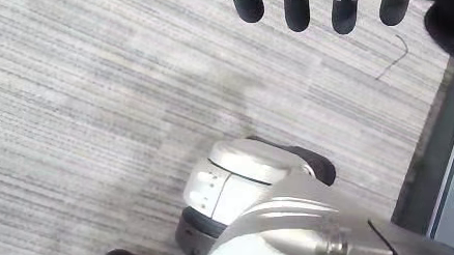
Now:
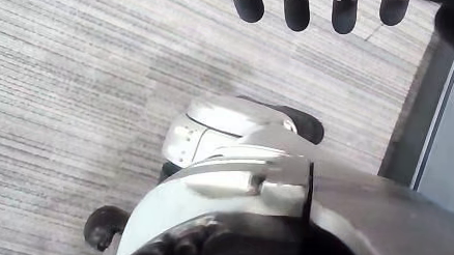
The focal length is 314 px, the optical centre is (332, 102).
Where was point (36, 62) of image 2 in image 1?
[57, 107]
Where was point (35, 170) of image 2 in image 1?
[50, 213]
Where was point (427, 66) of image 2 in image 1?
[440, 105]
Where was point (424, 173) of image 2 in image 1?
[442, 217]
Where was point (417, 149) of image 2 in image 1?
[433, 192]
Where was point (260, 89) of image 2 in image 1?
[272, 130]
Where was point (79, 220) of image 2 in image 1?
out of view
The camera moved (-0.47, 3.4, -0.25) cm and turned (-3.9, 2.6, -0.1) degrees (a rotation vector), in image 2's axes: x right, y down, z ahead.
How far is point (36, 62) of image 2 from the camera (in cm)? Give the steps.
Same point in image 1: (57, 107)
Lens distortion: small
Corrected for the turn = (57, 107) rotated by (3.9, -2.6, 0.1) degrees = (30, 85)
Disparity in y = 85 − 62 = 23 px
Pixels from centre = 85 − 102 = -17 px
Depth = (focal length × move down − pixels from centre × move ahead) ÷ disparity = (314 × 3.4 − (-17) × (-0.25)) ÷ 23 = (1067.6 − 4.25) ÷ 23 = 1063.35 ÷ 23 = 46.2 cm
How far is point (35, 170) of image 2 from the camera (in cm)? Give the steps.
Same point in image 1: (50, 213)
Lens distortion: small
Corrected for the turn = (50, 213) rotated by (3.9, -2.6, 0.1) degrees = (30, 193)
Disparity in y = 193 − 170 = 23 px
Pixels from centre = 193 − 102 = 91 px
Depth = (focal length × move down − pixels from centre × move ahead) ÷ disparity = (314 × 3.4 − 91 × (-0.25)) ÷ 23 = (1067.6 − (-22.75)) ÷ 23 = 1090.35 ÷ 23 = 47.4 cm
